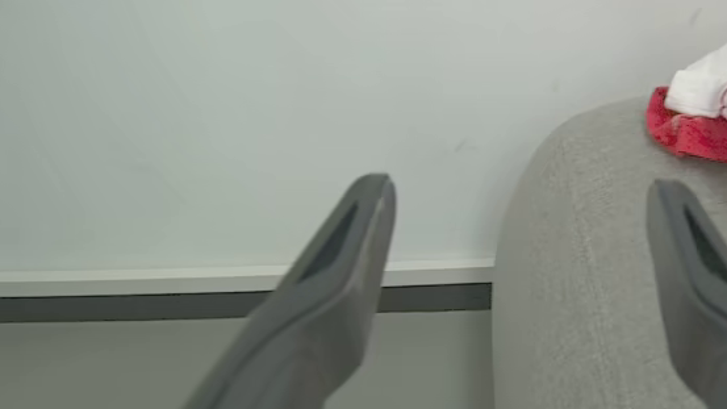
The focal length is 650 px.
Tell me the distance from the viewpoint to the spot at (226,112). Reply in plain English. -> Roughly 622 mm from the viewpoint.
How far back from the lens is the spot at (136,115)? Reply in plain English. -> It's about 636 mm away.
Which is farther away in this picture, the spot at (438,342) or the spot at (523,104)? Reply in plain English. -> The spot at (438,342), it's more distant.
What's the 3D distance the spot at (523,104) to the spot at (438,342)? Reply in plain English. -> Approximately 283 mm.
